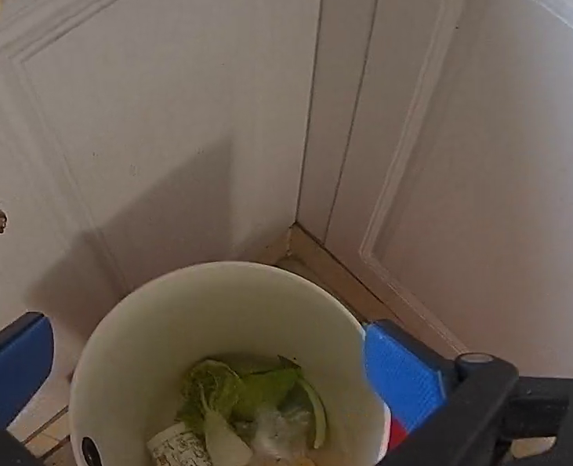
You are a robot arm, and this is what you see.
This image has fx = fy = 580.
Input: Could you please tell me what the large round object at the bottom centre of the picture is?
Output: A white bin
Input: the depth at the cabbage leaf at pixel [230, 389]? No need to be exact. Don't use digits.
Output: six hundred twenty-eight millimetres
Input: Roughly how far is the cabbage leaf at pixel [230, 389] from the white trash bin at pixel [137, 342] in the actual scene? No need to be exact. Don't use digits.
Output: one hundred sixty-three millimetres
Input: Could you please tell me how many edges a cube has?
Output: A cube has twelve edges.
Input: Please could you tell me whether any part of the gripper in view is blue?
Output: Yes, it is.
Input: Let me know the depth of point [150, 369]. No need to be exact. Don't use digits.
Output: five hundred sixty-six millimetres
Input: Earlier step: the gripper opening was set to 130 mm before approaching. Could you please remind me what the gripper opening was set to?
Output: 130 mm
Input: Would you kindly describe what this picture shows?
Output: A white bin holding leafy green scraps and other waste stands in a corner by white panelled surfaces, with blue and black gripper parts at the sides.
